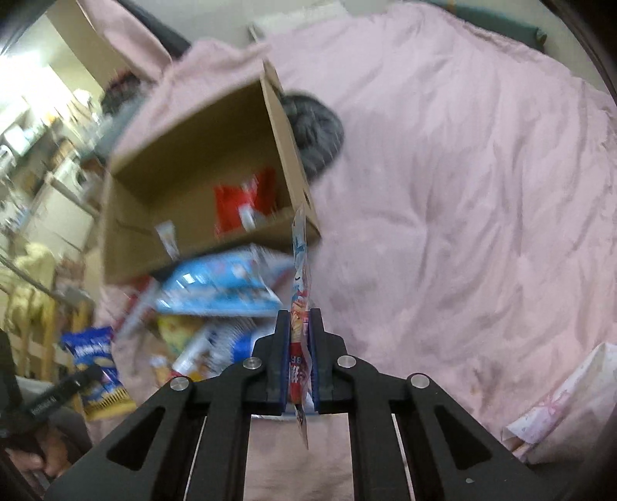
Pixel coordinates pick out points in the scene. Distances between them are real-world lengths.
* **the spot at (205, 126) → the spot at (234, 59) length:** 81.1 centimetres.
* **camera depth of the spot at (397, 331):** 17.5 centimetres.
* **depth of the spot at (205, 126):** 26.3 centimetres.
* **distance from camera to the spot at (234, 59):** 71.6 centimetres.
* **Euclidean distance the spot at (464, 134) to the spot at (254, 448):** 43.9 centimetres.
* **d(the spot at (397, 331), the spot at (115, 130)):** 82.6 centimetres.
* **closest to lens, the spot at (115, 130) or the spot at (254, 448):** The spot at (254, 448).
